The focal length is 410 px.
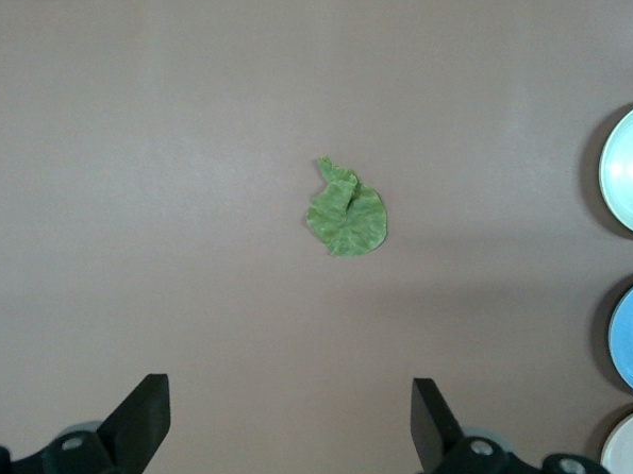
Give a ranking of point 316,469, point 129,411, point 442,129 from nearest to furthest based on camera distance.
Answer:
1. point 129,411
2. point 442,129
3. point 316,469

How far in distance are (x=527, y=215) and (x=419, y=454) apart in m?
0.536

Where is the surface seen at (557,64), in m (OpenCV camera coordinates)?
(0.337, -0.242, 0.574)

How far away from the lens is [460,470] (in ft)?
0.313

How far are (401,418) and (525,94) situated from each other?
50.4cm

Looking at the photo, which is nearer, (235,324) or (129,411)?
(129,411)

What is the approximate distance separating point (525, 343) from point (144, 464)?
603 mm

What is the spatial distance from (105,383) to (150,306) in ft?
0.463

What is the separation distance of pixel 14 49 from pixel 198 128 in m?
0.286

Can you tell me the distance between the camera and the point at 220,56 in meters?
0.585

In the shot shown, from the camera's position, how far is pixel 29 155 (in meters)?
0.601

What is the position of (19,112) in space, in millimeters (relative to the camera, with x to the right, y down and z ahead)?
(-431, -182, 597)

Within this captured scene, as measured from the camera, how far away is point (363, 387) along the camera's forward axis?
614 millimetres

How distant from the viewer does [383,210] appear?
59.0 cm

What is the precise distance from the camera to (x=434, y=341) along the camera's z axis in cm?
60.6

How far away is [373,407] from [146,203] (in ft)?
1.491

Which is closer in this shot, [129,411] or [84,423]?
[129,411]

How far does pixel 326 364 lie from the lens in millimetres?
613

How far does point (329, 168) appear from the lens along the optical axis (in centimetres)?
58.6

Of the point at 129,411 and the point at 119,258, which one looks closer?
the point at 129,411

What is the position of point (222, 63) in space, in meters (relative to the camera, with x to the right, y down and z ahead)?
(-0.133, -0.247, 0.586)

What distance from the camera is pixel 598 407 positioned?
60.7 cm

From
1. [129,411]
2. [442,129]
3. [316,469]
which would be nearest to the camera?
[129,411]
